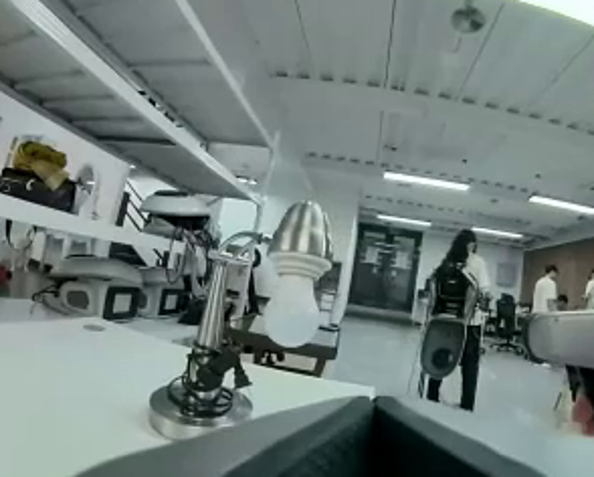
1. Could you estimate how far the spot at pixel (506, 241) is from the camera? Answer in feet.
14.3 ft
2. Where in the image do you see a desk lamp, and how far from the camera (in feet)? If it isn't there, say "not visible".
(217, 332), 1.4 ft
